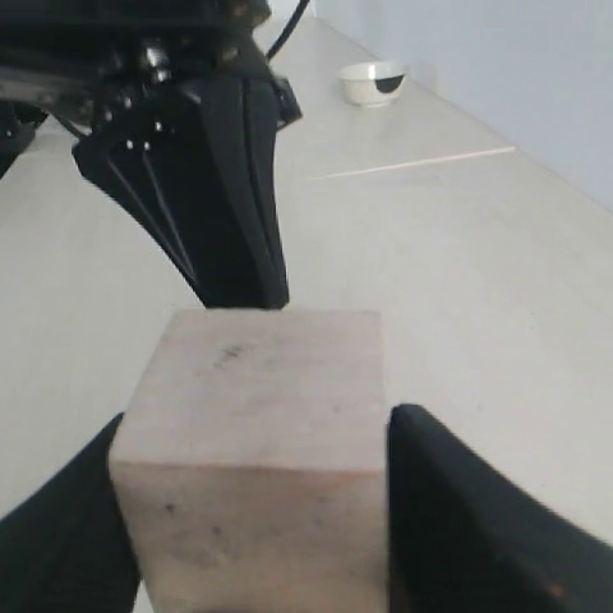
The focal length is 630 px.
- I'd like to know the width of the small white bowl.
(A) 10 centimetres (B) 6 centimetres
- A
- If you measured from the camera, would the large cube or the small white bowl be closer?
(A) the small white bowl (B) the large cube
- B
